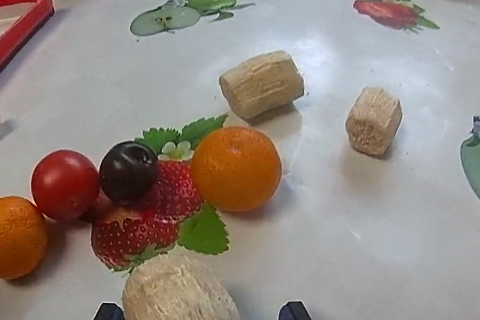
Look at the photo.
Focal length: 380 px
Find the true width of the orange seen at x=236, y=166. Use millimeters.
35 millimeters
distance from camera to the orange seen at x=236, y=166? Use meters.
0.138 meters
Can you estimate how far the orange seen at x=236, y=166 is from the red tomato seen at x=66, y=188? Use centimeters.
7.0 centimeters
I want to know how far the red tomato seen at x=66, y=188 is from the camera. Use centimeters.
14.9 centimeters
